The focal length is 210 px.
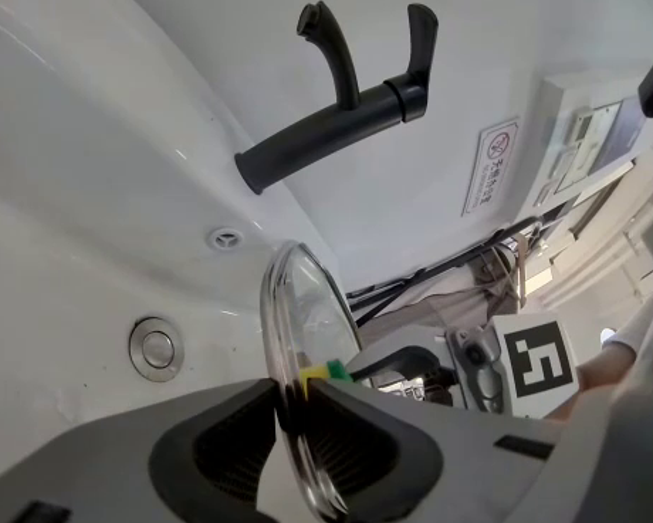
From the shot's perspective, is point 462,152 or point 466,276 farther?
point 466,276

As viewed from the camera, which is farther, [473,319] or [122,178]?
[473,319]

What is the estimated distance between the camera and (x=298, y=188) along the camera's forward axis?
1.058 ft

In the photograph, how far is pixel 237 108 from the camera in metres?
0.196

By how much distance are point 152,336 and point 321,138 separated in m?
0.235

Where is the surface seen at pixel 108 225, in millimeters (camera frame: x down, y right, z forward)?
(-29, -154, 105)

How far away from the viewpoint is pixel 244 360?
10.01 inches

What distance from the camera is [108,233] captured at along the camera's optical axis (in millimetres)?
109

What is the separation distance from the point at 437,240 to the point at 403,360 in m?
0.498

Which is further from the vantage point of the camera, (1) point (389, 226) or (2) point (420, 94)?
(1) point (389, 226)

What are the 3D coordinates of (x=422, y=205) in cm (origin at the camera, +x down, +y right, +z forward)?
(-12.3, 21.3, 45.9)

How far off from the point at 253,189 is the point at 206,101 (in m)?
0.095

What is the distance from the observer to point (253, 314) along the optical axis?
292 millimetres

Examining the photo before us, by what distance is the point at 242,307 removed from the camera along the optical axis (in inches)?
10.51

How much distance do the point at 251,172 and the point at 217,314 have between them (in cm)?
17.2

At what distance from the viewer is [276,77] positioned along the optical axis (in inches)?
7.35

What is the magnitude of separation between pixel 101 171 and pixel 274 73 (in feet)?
0.644

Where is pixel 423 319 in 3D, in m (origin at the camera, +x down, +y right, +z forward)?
(0.225, 0.393, 0.824)

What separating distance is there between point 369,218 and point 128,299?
1.364ft

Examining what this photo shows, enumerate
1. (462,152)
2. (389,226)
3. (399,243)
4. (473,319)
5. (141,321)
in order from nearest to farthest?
(141,321) < (462,152) < (389,226) < (399,243) < (473,319)

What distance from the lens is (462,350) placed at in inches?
6.70

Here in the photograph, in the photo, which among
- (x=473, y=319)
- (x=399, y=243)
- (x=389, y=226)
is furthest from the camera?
(x=473, y=319)

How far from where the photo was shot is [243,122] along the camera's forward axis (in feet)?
0.690
